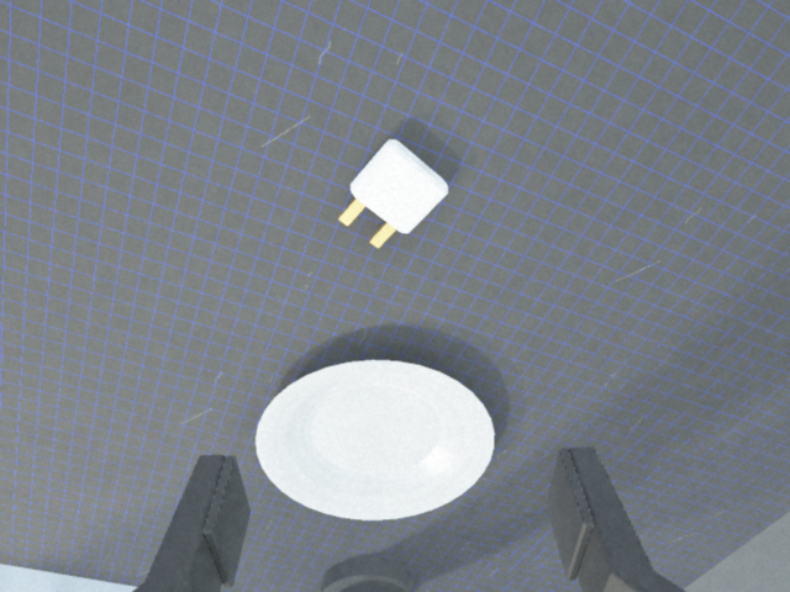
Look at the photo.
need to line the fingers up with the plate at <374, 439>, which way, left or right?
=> left
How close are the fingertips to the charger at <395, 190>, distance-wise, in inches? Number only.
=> 7.1
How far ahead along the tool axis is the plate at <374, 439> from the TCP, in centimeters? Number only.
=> 19.1
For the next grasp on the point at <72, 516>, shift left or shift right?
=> left
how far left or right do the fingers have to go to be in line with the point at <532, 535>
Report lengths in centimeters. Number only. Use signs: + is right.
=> 12.9
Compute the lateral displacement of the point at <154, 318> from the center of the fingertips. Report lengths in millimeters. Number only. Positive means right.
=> -151
